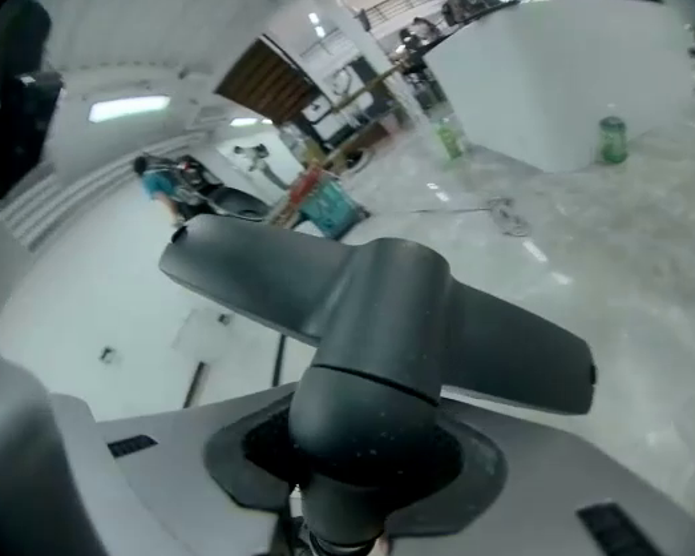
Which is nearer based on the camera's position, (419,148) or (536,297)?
(536,297)

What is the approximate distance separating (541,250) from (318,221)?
1.090 metres

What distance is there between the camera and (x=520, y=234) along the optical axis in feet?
1.494

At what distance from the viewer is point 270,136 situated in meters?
4.500

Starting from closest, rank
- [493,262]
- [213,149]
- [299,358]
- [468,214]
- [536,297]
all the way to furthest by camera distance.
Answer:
1. [536,297]
2. [493,262]
3. [468,214]
4. [299,358]
5. [213,149]

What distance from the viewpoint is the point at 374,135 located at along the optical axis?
8.779 feet

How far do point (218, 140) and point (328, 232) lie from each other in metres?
4.571

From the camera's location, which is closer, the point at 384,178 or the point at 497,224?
the point at 497,224

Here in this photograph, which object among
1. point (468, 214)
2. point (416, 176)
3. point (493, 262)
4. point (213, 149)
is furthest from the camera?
point (213, 149)

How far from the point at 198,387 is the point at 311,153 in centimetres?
394.8

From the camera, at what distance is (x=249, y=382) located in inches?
43.31

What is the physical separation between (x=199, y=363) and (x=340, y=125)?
4208mm

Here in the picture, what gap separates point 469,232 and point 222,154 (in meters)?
5.020

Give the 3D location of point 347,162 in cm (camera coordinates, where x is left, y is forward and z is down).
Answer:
(1.0, 233.3, -144.1)

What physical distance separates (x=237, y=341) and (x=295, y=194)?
1375 millimetres

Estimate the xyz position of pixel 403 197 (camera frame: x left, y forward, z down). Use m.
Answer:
(-0.307, 1.055, -0.451)

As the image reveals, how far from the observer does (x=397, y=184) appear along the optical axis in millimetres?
1224

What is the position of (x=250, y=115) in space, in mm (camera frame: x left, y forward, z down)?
(2378, 3891, -3948)

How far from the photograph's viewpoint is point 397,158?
157.4 centimetres

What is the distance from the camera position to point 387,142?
228.2 cm

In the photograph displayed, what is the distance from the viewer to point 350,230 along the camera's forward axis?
1246mm

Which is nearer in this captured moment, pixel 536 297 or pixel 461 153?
pixel 536 297

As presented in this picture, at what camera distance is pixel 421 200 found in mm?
913
